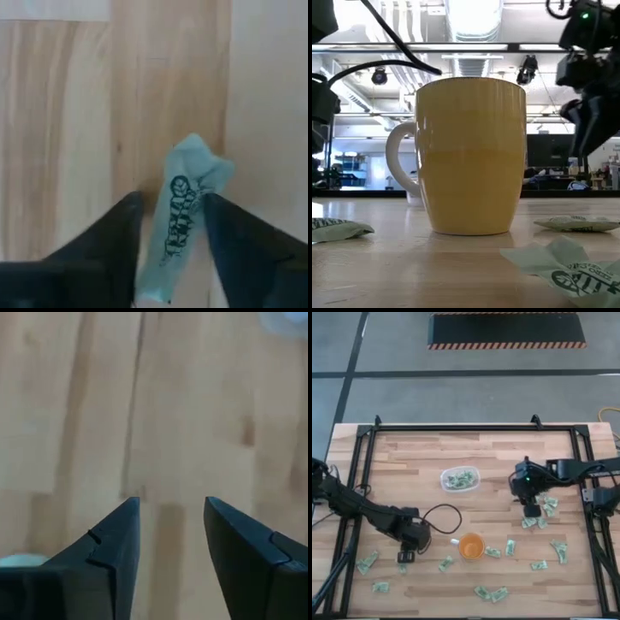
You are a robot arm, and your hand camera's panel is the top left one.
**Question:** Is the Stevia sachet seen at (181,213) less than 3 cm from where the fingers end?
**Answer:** yes

